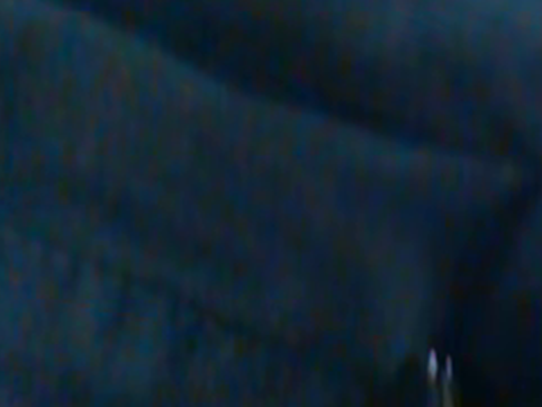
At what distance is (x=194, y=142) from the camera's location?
13.5 cm

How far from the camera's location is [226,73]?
0.14 meters

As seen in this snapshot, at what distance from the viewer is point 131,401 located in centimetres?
13.7

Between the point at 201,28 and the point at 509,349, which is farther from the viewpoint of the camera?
the point at 201,28

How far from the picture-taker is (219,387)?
0.13 m

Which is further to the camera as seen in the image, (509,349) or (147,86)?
(147,86)

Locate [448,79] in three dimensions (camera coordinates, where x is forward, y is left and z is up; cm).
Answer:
(12.0, -3.0, 2.1)

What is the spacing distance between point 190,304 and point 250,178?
0.03m

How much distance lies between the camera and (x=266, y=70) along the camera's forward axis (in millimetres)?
136

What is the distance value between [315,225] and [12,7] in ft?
0.24

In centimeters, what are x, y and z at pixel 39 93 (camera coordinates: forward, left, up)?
(14.7, 4.2, 2.1)

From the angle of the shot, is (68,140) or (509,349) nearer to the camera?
(509,349)

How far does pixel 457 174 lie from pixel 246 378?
0.05m

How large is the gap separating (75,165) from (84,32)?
25mm

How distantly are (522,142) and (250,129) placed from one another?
0.05m

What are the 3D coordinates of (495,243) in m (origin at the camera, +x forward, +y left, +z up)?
(0.119, -0.037, -0.007)

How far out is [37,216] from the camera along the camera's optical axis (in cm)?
14.8

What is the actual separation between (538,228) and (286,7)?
0.06 metres

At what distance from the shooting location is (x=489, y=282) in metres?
0.12

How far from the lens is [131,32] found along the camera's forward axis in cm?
14.6

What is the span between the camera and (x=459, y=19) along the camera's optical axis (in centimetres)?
11.8
